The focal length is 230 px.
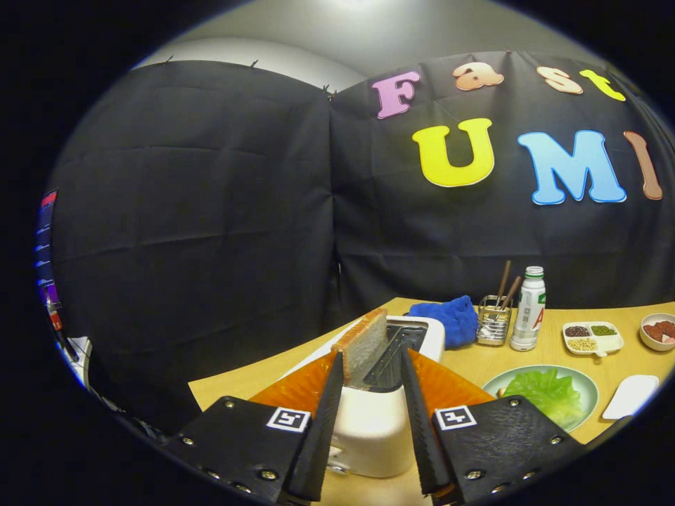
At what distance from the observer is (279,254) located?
0.940 m

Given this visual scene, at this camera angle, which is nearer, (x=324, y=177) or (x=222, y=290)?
(x=222, y=290)

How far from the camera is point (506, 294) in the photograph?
2.022 feet

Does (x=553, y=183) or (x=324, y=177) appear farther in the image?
(x=324, y=177)

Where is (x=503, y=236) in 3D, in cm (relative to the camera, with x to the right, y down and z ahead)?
(54.3, -7.0, 62.1)

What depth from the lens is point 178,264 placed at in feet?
2.147

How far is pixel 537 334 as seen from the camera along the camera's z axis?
31.4 centimetres

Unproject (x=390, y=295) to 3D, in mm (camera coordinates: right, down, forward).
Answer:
(229, 214, 973)

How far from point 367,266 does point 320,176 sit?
1.815ft

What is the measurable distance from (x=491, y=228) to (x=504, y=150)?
341 millimetres

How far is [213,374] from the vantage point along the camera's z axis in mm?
694

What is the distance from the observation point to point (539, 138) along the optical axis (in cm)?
45.3

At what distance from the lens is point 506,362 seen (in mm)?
309

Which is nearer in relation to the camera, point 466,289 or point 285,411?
point 285,411

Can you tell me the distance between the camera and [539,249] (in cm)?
52.8

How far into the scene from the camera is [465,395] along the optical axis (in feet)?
0.227

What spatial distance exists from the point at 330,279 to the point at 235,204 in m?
0.607

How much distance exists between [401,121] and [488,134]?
400 millimetres

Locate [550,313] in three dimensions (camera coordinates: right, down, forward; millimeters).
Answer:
(628, 205, 446)

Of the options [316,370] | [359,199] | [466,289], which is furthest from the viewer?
[359,199]

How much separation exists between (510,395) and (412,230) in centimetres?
75.7

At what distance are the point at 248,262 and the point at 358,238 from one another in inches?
19.96

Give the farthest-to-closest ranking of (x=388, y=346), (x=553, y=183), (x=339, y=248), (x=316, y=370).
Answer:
(x=339, y=248) > (x=553, y=183) > (x=388, y=346) > (x=316, y=370)
